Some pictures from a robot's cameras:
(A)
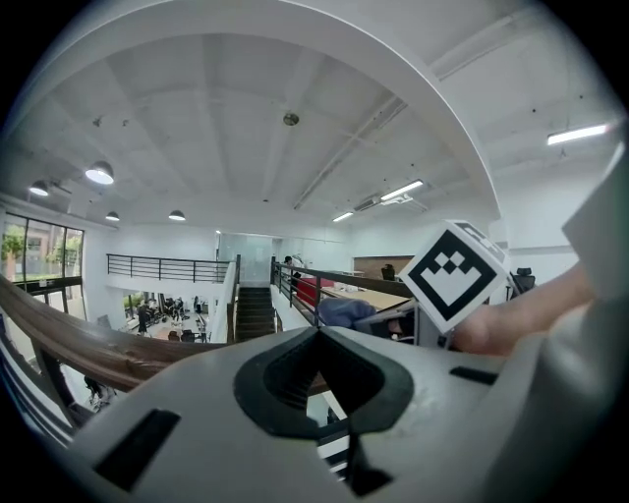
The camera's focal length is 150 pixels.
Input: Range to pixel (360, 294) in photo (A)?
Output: 6.5 feet.
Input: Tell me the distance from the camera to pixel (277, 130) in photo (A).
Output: 8.4 feet.
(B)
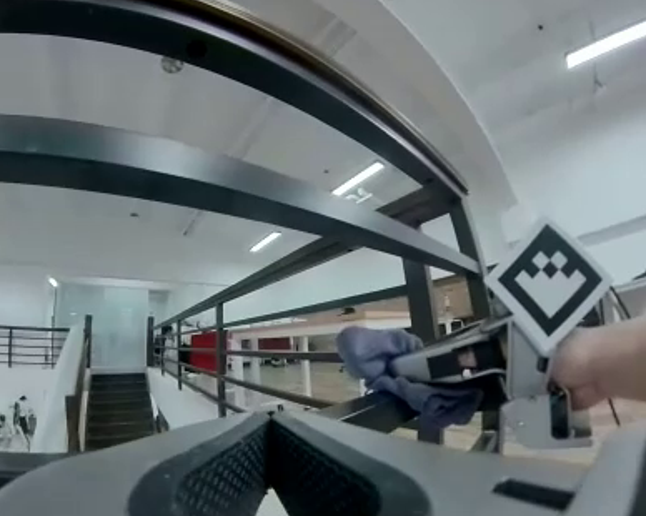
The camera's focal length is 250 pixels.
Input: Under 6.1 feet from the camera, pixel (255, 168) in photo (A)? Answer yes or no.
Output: No.
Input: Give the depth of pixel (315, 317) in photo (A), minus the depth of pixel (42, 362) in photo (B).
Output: -4.0 feet.
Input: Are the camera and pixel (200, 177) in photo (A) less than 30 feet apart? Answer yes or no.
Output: Yes.
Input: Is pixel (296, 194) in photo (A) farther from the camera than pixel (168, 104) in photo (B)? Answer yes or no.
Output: Yes.
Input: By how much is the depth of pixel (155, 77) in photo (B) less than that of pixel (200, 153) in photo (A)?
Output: 1.4 feet.
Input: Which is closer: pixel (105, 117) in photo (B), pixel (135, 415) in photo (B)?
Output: Pixel (105, 117) in photo (B).
